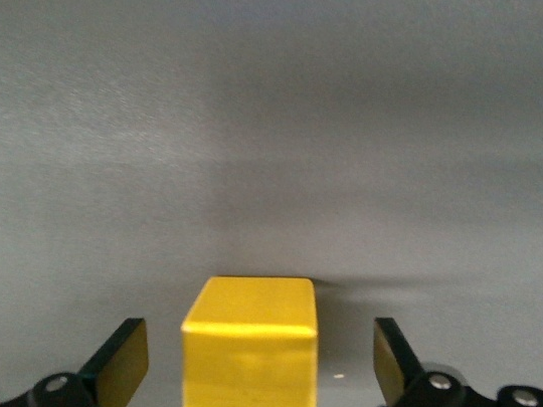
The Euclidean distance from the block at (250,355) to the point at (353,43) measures 133 mm.
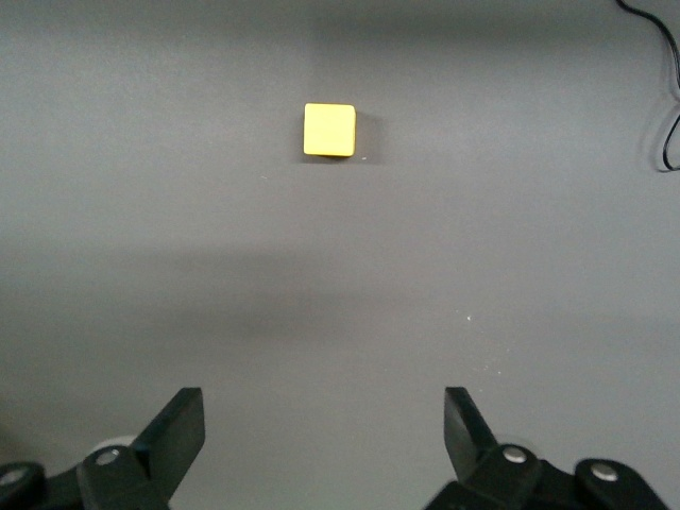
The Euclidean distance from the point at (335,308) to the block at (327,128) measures 220 mm.
